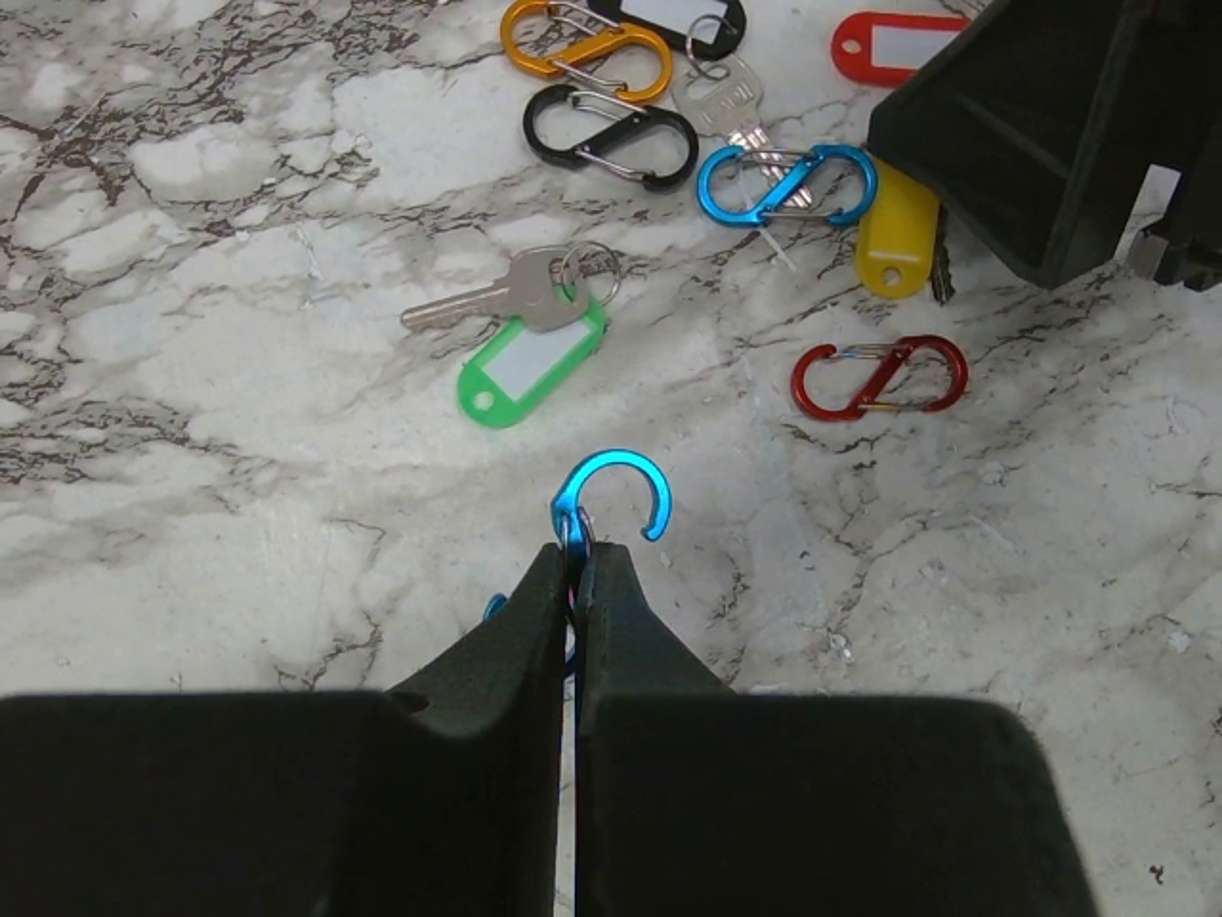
Q1. Distance of the red carabiner at pixel (892, 354) from the lens?
[a] 8.5 in
[b] 15.9 in
A1. a

Q2. In the real world, how wide is the red carabiner at pixel (892, 354), in inches?
A2. 0.7 in

Q3. Can you tell how far the blue S-shaped metal carabiner clip at pixel (799, 167) is from the camera?
[a] 8.5 in
[b] 4.0 in
A3. a

Q4. Camera-to-black tag at pixel (715, 48) range?
[a] 8.6 in
[b] 4.3 in
A4. a

